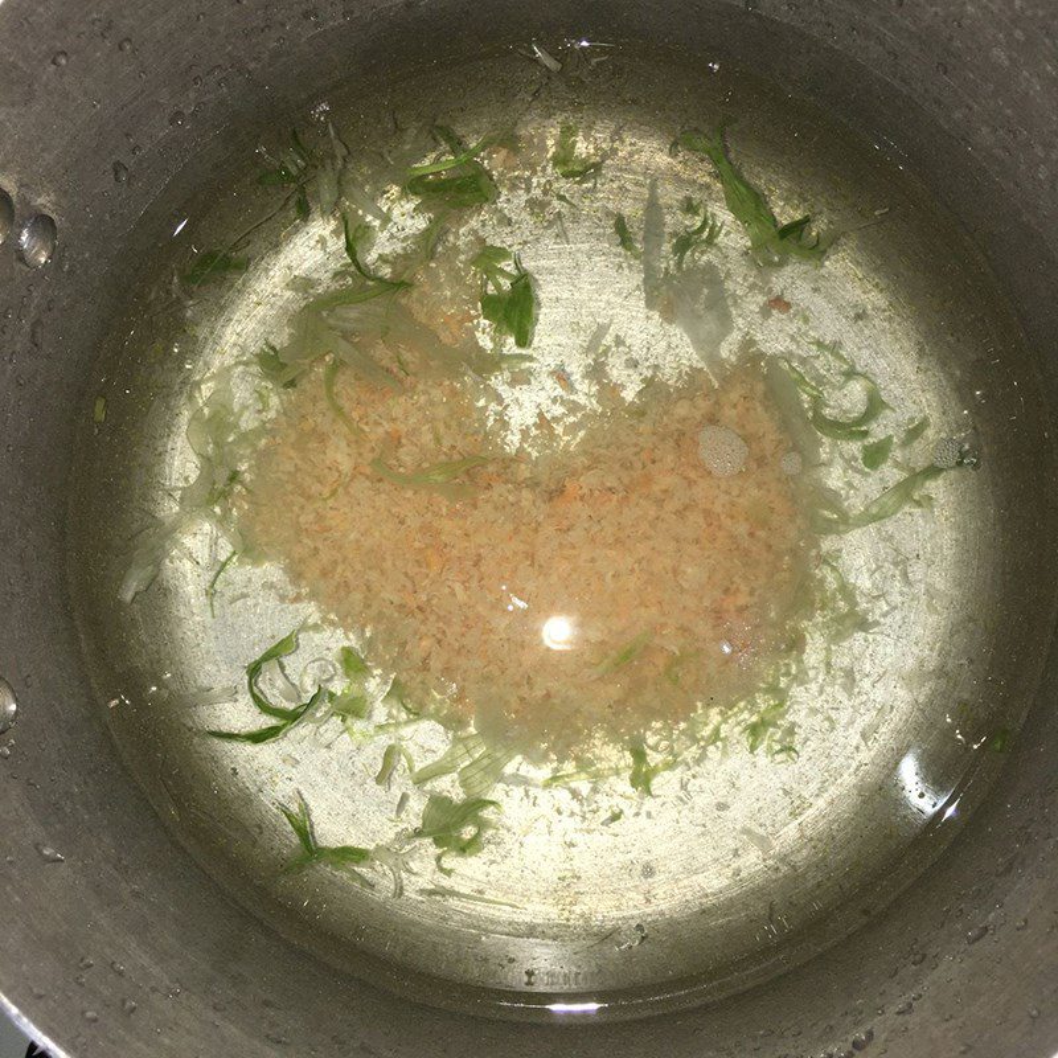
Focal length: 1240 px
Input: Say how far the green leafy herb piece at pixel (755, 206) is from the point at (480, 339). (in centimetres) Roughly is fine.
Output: 6
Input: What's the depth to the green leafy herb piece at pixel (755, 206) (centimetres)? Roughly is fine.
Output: 24
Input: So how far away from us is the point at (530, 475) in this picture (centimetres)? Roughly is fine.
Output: 23
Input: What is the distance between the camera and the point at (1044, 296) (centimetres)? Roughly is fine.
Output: 23
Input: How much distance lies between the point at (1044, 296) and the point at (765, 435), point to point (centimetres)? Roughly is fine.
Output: 6
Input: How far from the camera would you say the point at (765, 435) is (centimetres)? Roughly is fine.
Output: 23
